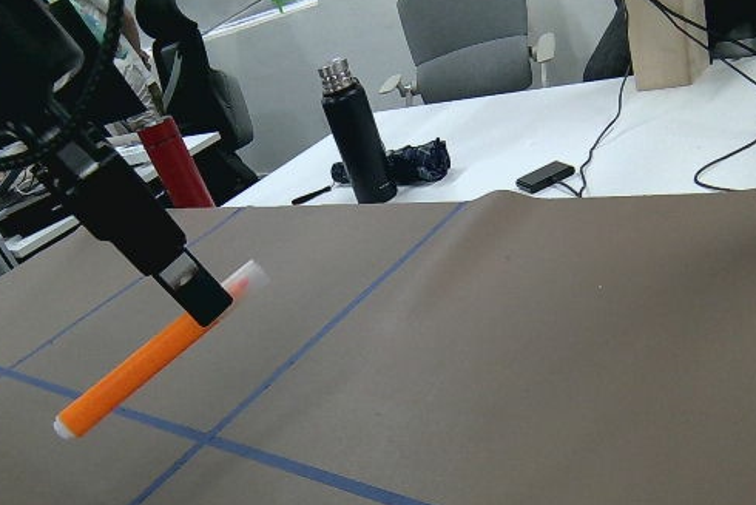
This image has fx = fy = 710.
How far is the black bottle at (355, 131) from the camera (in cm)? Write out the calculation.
Physical size ≈ 6.8 cm
Edge pixels: (335, 138), (376, 125)
Size in the image = √((376 − 335)² + (138 − 125)²) = 43 px
Depth = focal length × physical size ÷ size in the image = 710 × 6.8 ÷ 43 = 112.3 cm
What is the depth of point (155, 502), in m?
0.52
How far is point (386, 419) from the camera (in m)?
0.51
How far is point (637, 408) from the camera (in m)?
0.44
